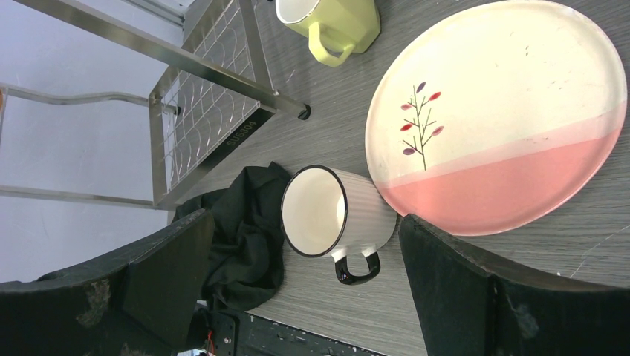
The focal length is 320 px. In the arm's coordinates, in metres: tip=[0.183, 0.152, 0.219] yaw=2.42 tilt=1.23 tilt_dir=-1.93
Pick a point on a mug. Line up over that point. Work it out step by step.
Mug: pixel (344, 230)
Where the gripper would land: (454, 232)
Offset right in the picture ≈ -0.068 m
Offset up in the picture ≈ 0.003 m
Picture right, in the arm's axes = (cos(yaw), sin(yaw)) = (cos(2.42), sin(2.42)) = (-0.751, 0.661)
Picture up, in the arm's axes = (-sin(yaw), cos(yaw)) = (-0.661, -0.751)
Move = offset right * picture right + offset up * picture up = -0.068 * (-0.751, 0.661) + 0.003 * (-0.661, -0.751) = (0.049, -0.047) m
Goal = tip + move = (0.183, 0.152) + (0.049, -0.047) = (0.232, 0.105) m
Length of the move = sqrt(0.049^2 + (-0.047)^2) = 0.068 m
Lined up before moving (within 0.02 m)? 0.068 >= 0.02, so no
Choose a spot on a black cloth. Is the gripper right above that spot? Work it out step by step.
Black cloth: pixel (246, 274)
Where the gripper would land: (454, 232)
Offset right in the picture ≈ -0.257 m
Offset up in the picture ≈ -0.045 m
Picture right, in the arm's axes = (cos(yaw), sin(yaw)) = (cos(2.42), sin(2.42)) = (-0.751, 0.661)
Picture up, in the arm's axes = (-sin(yaw), cos(yaw)) = (-0.661, -0.751)
Move = offset right * picture right + offset up * picture up = -0.257 * (-0.751, 0.661) + (-0.045) * (-0.661, -0.751) = (0.223, -0.136) m
Goal = tip + move = (0.183, 0.152) + (0.223, -0.136) = (0.406, 0.016) m
Length of the move = sqrt(0.223^2 + (-0.136)^2) = 0.261 m
Lined up (within 0.02 m)? 0.261 >= 0.02, so no
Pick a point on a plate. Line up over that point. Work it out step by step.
Plate: pixel (497, 113)
Where the gripper would land: (454, 232)
Offset right in the picture ≈ 0.045 m
Offset up in the picture ≈ 0.098 m
Picture right, in the arm's axes = (cos(yaw), sin(yaw)) = (cos(2.42), sin(2.42)) = (-0.751, 0.661)
Picture up, in the arm's axes = (-sin(yaw), cos(yaw)) = (-0.661, -0.751)
Move = offset right * picture right + offset up * picture up = 0.045 * (-0.751, 0.661) + 0.098 * (-0.661, -0.751) = (-0.099, -0.044) m
Goal = tip + move = (0.183, 0.152) + (-0.099, -0.044) = (0.084, 0.108) m
Length of the move = sqrt((-0.099)^2 + (-0.044)^2) = 0.108 m
Lined up before moving (within 0.02 m)? 0.108 >= 0.02, so no
